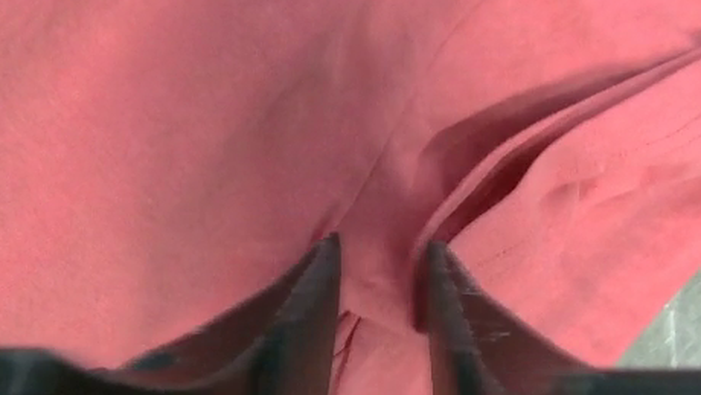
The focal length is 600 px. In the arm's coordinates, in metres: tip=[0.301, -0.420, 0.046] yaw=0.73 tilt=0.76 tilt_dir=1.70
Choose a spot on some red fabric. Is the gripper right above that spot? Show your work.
Red fabric: at (538, 40)
Where the gripper would land: (356, 232)
Gap right in the image ≈ 0.056 m
Gap up in the image ≈ 0.051 m
Image right, in the arm's axes = (cos(yaw), sin(yaw)) = (cos(0.73), sin(0.73)) = (0.745, 0.667)
Image up, in the arm's axes = (-sin(yaw), cos(yaw)) = (-0.667, 0.745)
Move = gap right · image right + gap up · image up = 0.056 · (0.745, 0.667) + 0.051 · (-0.667, 0.745) = (0.008, 0.075) m
New position = tip + move = (0.301, -0.420) + (0.008, 0.075) = (0.309, -0.345) m
Length of the move = √(0.008² + 0.075²) = 0.075 m
Lined up (within 0.02 m)? 0.075 ≥ 0.02, so no
